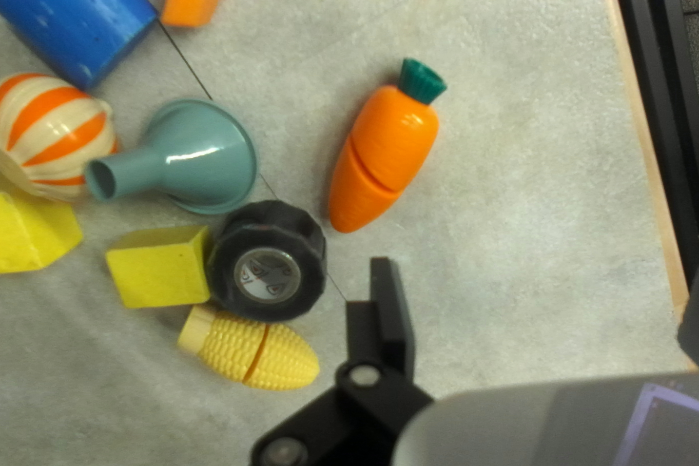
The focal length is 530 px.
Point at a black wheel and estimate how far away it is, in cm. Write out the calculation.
Position in the image: (266, 262)
Edge pixels: (266, 201), (266, 321)
Apparent size = 321 - 201 = 120 px
True size ≈ 5.9 cm
Distance from the camera = focal length × true size / apparent size = 530 × 5.9 / 120 = 26.1 cm
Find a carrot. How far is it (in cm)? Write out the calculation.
Position in the image: (387, 147)
Edge pixels: (349, 130), (419, 169)
Apparent size = √((419 - 349)² + (169 - 130)²) = 80 px
True size ≈ 3.4 cm
Distance from the camera = focal length × true size / apparent size = 530 × 3.4 / 80 = 22.5 cm
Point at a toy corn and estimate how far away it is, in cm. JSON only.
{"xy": [250, 349], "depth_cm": 26.7}
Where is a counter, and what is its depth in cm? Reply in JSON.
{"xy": [513, 194], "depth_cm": 26.1}
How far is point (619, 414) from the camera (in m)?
0.076
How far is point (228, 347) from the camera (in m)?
0.266
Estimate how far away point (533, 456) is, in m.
0.071
